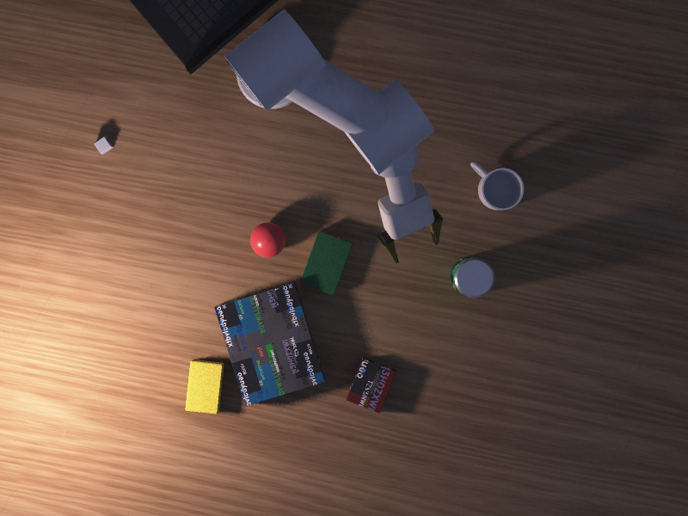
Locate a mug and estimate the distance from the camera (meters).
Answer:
(499,187), 2.666 meters

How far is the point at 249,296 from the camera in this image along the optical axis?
262.3 centimetres

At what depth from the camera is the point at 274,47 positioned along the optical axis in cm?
194.8

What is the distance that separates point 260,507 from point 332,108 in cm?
96.6

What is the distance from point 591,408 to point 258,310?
2.185ft

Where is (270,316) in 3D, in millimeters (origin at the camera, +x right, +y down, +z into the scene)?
(-138, 109, 2623)

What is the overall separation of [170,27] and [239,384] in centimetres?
69.0

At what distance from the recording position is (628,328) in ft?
8.785

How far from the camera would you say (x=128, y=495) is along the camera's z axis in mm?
2685

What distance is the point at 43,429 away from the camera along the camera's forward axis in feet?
8.796

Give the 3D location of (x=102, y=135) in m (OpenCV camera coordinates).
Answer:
(-0.461, -0.234, 2.667)

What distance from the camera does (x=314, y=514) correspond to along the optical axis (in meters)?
2.686

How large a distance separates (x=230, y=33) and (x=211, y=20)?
168 millimetres

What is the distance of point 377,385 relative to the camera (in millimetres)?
2650

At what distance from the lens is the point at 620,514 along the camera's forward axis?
2.687m
